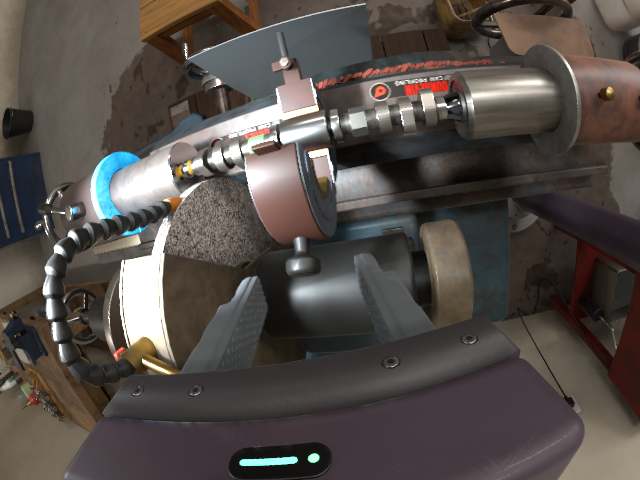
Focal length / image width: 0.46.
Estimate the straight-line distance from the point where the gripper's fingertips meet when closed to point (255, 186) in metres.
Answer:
0.07

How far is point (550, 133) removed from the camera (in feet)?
0.73

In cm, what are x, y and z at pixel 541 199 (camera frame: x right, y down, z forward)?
(71.5, -13.1, 74.6)

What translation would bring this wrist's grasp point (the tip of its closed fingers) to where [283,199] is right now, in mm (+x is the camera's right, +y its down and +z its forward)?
(-17, -54, 4)

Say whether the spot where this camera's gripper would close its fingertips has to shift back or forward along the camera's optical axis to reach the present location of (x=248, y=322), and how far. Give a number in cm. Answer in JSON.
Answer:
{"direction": "back", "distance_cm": 4.4}

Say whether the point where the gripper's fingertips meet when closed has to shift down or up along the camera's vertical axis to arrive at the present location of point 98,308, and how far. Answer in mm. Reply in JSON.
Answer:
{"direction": "down", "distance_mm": 91}

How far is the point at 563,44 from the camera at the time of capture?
0.26m

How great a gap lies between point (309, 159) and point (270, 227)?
5.5 centimetres

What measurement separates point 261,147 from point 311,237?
0.08 metres

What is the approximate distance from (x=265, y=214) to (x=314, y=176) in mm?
46

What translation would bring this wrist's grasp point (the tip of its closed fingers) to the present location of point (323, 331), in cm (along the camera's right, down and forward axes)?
(1.0, 6.6, 10.3)

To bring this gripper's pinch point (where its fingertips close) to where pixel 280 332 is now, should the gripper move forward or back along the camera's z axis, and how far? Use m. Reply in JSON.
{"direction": "forward", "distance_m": 0.113}

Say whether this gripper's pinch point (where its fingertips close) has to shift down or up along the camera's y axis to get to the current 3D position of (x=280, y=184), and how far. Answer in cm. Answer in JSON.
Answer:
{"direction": "up", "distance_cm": 6.3}

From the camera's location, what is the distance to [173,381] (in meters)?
0.07

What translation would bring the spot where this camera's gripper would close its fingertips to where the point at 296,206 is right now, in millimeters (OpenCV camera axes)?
(-9, -49, 5)

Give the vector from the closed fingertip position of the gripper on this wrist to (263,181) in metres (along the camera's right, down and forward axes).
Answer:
(-0.030, -0.065, 0.001)

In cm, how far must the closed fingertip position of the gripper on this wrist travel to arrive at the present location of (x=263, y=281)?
12.1

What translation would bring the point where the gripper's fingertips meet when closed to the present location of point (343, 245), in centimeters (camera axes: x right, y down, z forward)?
(3.1, -2.2, 11.3)

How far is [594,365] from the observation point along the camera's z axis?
2.327 feet

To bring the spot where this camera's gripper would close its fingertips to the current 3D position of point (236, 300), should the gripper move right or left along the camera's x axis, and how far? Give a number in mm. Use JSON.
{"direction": "left", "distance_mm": 37}
